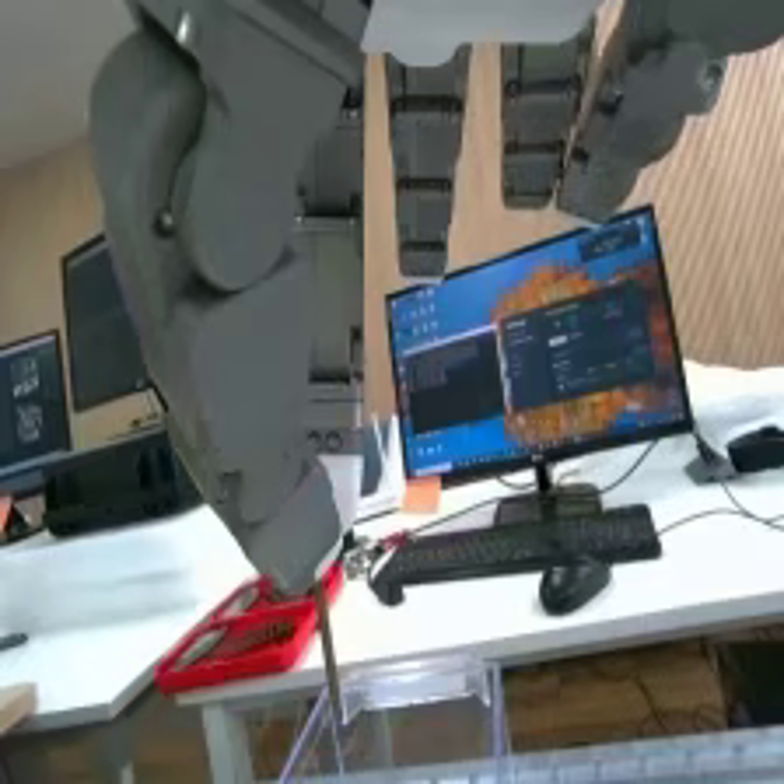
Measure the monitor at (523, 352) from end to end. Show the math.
Real span ≈ 52.2 cm
Opposite edges: (397, 382), (669, 318)
Span in the image = √((669 − 397)² + (382 − 318)²) = 279 px
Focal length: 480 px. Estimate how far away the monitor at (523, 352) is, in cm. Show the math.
Distance = focal length × real span / span in the image = 480 × 52.2 / 279 = 89.8 cm
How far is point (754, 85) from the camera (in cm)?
215.5
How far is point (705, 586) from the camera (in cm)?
55.5
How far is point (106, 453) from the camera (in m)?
1.023
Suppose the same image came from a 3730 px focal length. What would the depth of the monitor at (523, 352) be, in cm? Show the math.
Distance = focal length × real span / span in the image = 3730 × 52.2 / 279 = 697.9 cm
